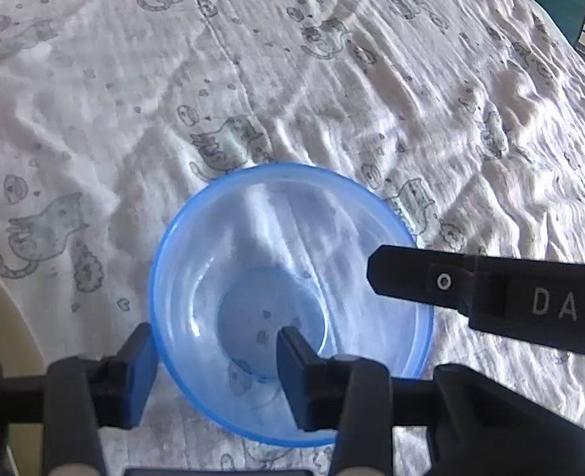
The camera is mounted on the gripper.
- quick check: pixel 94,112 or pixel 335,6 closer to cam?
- Pixel 94,112 is closest.
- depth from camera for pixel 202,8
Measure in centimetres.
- Its depth is about 28.6 cm.
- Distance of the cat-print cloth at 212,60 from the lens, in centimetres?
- It's about 26.7 cm away.
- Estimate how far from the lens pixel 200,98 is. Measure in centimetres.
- Somewhere near 25.1 cm.
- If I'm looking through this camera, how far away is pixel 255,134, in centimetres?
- Maybe 25.0 cm.
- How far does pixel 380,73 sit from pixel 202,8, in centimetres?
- About 12.3 cm, straight-line.
